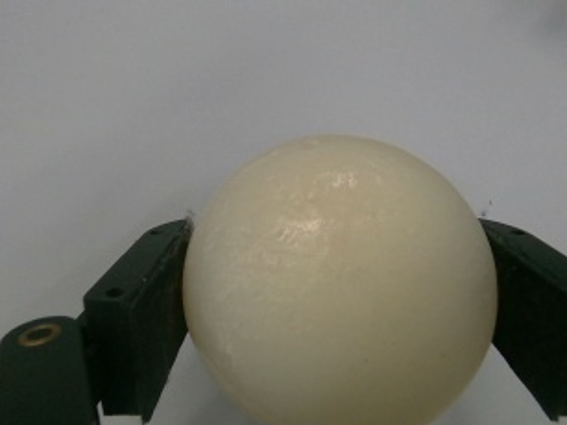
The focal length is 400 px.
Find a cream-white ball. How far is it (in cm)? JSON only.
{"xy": [340, 289], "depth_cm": 7.1}
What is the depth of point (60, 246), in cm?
14.3
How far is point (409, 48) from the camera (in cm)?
18.0
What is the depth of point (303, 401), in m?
0.071
